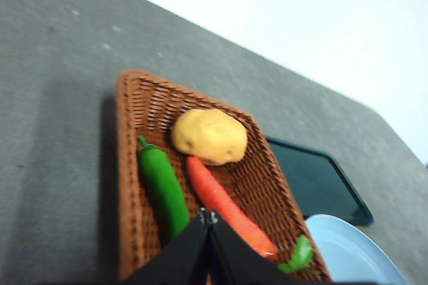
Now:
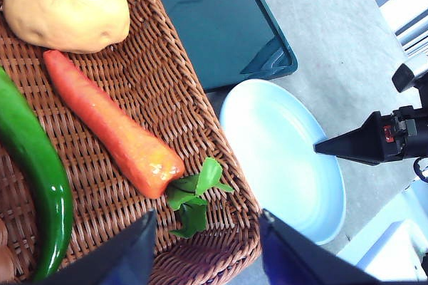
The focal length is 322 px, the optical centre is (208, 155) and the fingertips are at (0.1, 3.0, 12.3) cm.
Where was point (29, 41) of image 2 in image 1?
[180, 150]
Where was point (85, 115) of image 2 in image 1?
[207, 198]
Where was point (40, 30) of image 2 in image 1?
[192, 142]
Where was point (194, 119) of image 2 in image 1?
[286, 221]
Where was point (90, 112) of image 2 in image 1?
[211, 196]
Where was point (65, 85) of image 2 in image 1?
[199, 176]
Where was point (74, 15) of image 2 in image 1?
[215, 135]
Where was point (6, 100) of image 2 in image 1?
[167, 171]
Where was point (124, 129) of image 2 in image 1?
[235, 211]
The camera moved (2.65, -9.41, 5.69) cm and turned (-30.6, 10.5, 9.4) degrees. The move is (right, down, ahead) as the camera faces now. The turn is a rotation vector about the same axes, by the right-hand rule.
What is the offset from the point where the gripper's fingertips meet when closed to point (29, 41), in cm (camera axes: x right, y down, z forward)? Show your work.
Match in image 1: (180, 150)
Lens distortion: small
With the camera's turn undone = (180, 150) rotated by (30.6, -10.5, -9.4) degrees = (90, -34)
Parallax in y = -34 − 41 = -75 px
Pixels from centre = -34 − 155 = -189 px
Depth = (focal length × move down − pixels from centre × move ahead) ÷ parallax = (322 × (-9.41) − (-189) × 5.69) ÷ (-75) = (-3030.02 − (-1075.41)) ÷ (-75) = -1954.61 ÷ (-75) = 26.1 cm
Right of the camera ≈ -14.4 cm
Down from the camera ≈ -9.1 cm
Offset = (right, down, depth) − fingertips = (-14.4, -9.1, 26.1) − (0.1, 3.0, 12.3) = (-14.5, -12.1, 13.8) cm
Would closing now pinch that exact spot? no
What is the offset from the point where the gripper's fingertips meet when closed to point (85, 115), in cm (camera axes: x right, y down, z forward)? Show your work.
Match in image 1: (207, 198)
Lens distortion: small
With the camera's turn undone = (207, 198) rotated by (30.6, -10.5, -9.4) degrees = (136, 23)
Parallax in y = 23 − 115 = -92 px
Pixels from centre = 23 − 155 = -132 px
Depth = (focal length × move down − pixels from centre × move ahead) ÷ parallax = (322 × (-9.41) − (-132) × 5.69) ÷ (-92) = (-3030.02 − (-751.08)) ÷ (-92) = -2278.94 ÷ (-92) = 24.8 cm
Right of the camera = (x − centre x) × depth ÷ focal length = (85 − 208) × 24.8 ÷ 322 = -9.5 cm
Down from the camera = (y − centre y) × depth ÷ focal length = (115 − 155) × 24.8 ÷ 322 = -3.1 cm
Offset = (right, down, depth) − fingertips = (-9.5, -3.1, 24.8) − (0.1, 3.0, 12.3) = (-9.6, -6.1, 12.5) cm
Would closing now pinch that exact spot? no
